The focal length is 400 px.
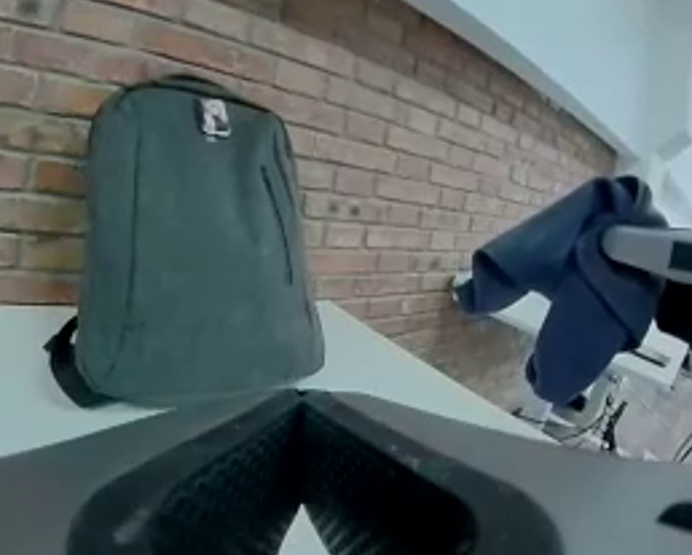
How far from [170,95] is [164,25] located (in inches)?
5.19

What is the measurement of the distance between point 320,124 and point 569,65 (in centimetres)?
85.4

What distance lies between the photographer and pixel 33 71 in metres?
0.402

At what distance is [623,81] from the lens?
140.2cm

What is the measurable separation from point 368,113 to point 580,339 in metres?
0.643

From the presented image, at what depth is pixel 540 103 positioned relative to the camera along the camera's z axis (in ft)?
4.080

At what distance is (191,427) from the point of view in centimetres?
9.0

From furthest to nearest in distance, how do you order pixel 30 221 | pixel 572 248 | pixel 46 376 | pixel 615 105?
pixel 615 105
pixel 30 221
pixel 46 376
pixel 572 248

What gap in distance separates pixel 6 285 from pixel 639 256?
73.0 centimetres

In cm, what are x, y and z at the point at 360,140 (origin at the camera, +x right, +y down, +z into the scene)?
(3.5, -28.2, 80.6)

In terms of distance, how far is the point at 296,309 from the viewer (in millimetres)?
478

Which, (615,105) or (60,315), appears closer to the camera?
(60,315)

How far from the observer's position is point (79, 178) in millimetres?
495

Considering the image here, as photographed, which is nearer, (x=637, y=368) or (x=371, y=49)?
(x=371, y=49)

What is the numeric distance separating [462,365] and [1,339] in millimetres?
1310

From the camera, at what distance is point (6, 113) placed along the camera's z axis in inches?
15.78

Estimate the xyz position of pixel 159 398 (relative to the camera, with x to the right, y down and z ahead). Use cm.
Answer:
(-18.4, 12.8, 38.5)

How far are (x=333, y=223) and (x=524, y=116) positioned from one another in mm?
808

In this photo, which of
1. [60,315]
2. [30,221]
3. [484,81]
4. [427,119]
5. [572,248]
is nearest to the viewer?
[572,248]

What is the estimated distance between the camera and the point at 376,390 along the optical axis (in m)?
0.576

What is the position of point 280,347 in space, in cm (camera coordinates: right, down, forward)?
(-7.3, 8.1, 46.0)

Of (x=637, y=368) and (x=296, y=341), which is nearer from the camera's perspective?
(x=296, y=341)

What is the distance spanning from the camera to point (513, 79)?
43.36 inches
